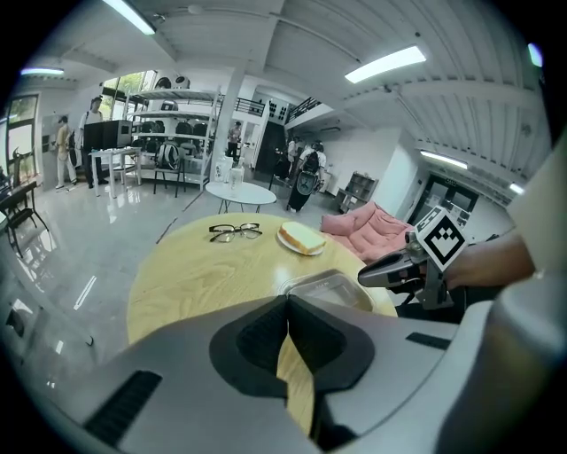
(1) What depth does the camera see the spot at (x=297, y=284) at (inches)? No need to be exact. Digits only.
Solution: 10
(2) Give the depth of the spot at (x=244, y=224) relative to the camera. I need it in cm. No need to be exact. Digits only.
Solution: 36
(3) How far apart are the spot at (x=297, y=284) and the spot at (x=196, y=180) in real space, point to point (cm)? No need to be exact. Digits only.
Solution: 280
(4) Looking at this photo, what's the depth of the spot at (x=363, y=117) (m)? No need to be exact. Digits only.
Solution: 2.51
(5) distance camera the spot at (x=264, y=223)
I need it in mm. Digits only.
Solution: 450
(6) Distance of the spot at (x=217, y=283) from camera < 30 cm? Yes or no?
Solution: Yes.
